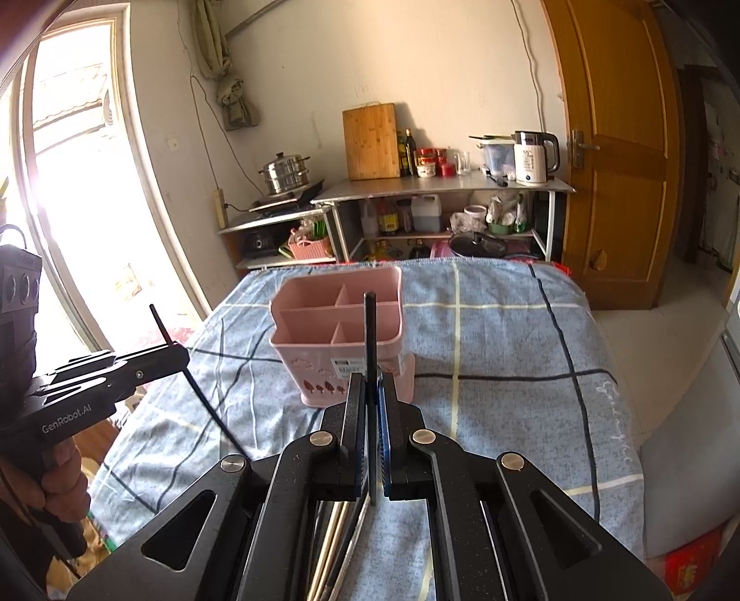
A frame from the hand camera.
How far would I have to move to get from point (155, 249) to point (608, 360) in a straight line, in meters?

1.87 metres

distance point (169, 421) and point (428, 199)
Use meters.

1.49 metres

Along the viewing direction, how far away is point (504, 358), in meters?

0.35 metres

Of the two, point (173, 305) and point (155, 249), which is closest to the camera?

point (155, 249)

